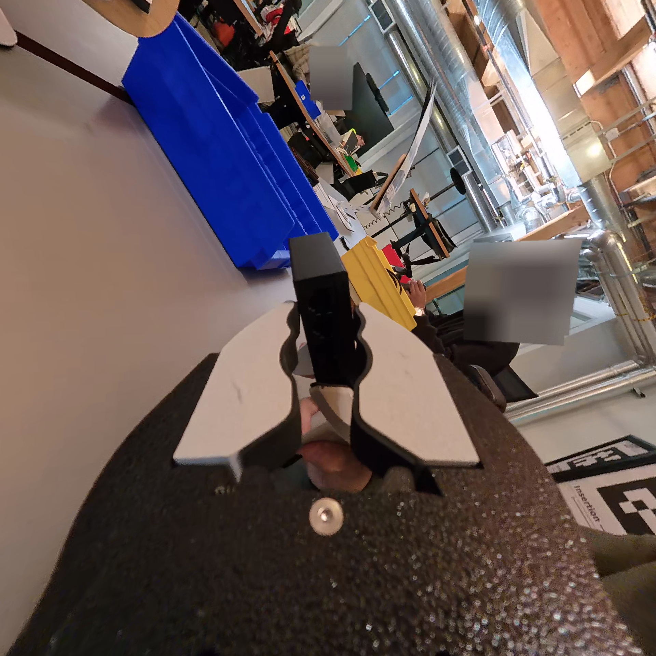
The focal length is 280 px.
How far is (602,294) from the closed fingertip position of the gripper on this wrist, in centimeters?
524.4

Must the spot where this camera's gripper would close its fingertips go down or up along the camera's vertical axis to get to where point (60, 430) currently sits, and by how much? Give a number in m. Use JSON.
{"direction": "down", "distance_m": 0.065}

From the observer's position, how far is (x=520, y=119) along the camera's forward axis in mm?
3830

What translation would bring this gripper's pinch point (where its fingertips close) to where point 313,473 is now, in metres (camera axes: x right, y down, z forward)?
(-0.013, 0.139, 0.099)

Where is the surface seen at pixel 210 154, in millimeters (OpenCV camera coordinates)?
(-137, -203, 322)

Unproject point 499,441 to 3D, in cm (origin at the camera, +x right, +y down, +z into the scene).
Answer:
(4.1, 2.7, 6.6)

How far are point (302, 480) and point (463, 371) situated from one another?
89.3cm

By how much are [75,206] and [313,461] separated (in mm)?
262

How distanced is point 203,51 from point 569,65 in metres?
4.57

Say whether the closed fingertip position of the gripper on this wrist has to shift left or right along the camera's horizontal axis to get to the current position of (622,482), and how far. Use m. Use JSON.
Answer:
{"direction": "right", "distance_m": 0.614}

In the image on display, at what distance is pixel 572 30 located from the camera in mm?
2891

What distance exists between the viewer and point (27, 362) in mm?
148

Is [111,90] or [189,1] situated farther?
[189,1]

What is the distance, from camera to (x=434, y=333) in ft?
3.54

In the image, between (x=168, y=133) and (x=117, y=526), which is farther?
(x=168, y=133)

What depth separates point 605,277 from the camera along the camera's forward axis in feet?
9.87

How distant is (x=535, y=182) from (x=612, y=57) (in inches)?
89.32

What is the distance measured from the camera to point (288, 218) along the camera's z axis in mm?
311

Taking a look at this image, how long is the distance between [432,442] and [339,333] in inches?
3.07

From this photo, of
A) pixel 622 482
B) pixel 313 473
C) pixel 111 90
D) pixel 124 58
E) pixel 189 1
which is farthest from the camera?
pixel 189 1

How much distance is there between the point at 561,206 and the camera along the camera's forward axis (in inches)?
152.01

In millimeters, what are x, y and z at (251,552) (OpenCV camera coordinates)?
(-12, 36, 45)

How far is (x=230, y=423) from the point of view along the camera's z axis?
0.07 m

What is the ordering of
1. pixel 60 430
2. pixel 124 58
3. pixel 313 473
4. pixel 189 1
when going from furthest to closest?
pixel 189 1, pixel 124 58, pixel 313 473, pixel 60 430

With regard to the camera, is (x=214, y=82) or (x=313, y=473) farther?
(x=214, y=82)

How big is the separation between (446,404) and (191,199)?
0.39 meters

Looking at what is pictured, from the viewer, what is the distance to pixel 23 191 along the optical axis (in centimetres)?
18.7
